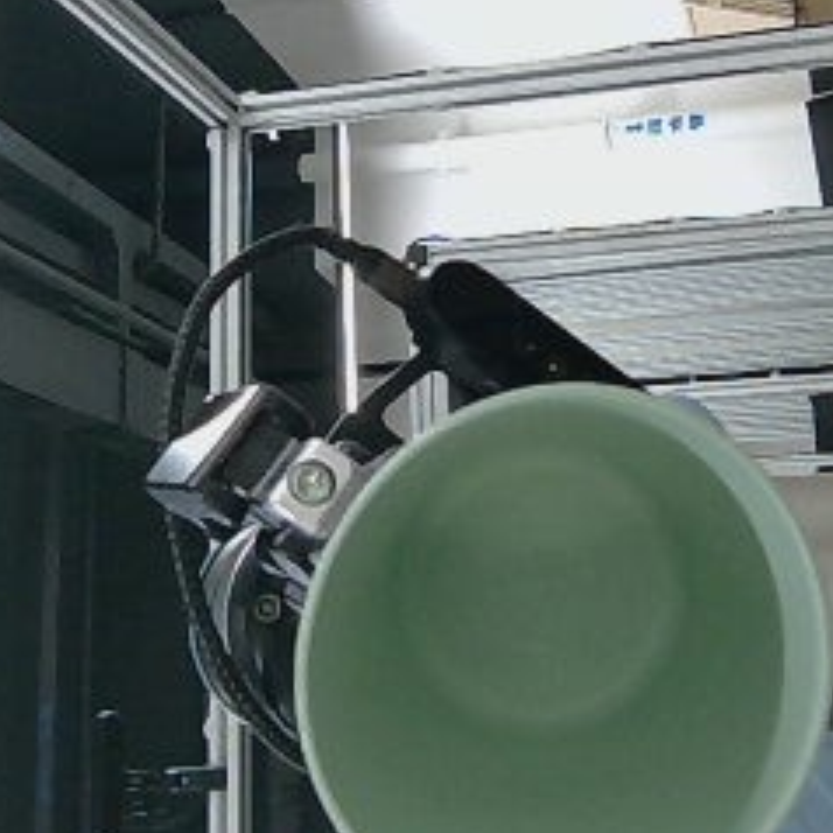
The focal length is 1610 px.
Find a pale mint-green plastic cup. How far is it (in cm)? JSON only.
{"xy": [561, 656], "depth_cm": 30.4}
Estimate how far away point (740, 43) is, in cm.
152.9
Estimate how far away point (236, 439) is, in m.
0.332
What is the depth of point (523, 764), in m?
0.293
